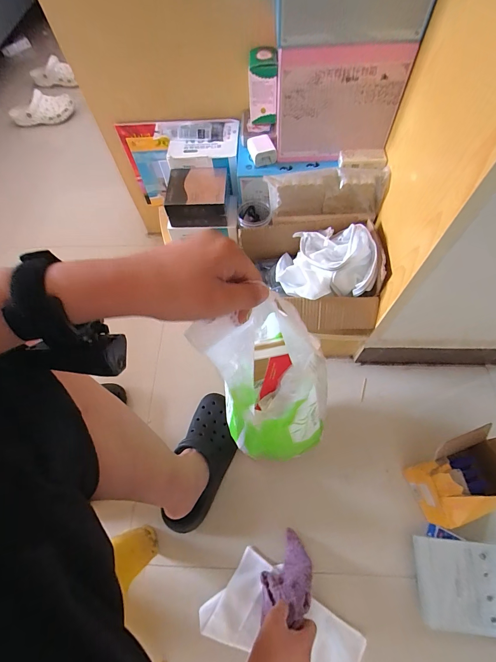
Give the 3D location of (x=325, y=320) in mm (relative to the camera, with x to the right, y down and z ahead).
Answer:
(149, -21, 594)

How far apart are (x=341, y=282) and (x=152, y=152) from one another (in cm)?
51.9

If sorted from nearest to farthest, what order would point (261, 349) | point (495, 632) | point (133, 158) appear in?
point (261, 349), point (495, 632), point (133, 158)

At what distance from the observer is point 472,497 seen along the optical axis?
0.52 metres

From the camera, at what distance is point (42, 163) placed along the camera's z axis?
4.276ft

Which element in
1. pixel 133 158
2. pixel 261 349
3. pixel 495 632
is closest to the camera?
pixel 261 349

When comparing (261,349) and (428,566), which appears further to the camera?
(428,566)

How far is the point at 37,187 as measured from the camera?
4.486 feet

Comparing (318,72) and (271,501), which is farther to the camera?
(271,501)

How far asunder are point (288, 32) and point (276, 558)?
840mm

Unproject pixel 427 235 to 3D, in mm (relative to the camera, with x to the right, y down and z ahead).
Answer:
(241, -128, 412)

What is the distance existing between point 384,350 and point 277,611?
50.5 centimetres

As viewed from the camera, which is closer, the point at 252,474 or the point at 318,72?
the point at 318,72

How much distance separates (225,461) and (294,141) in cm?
62.5

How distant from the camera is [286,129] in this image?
1.737ft

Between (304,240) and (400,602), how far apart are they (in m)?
0.67

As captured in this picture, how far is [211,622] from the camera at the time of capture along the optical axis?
0.54 meters

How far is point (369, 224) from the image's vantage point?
59.0 centimetres

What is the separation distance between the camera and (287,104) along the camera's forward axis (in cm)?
49.3

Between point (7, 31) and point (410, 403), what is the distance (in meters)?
2.18

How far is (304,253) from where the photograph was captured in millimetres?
590

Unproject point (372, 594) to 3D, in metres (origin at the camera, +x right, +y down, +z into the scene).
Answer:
(0.223, 0.472, 0.552)

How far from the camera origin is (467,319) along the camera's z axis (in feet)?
2.07
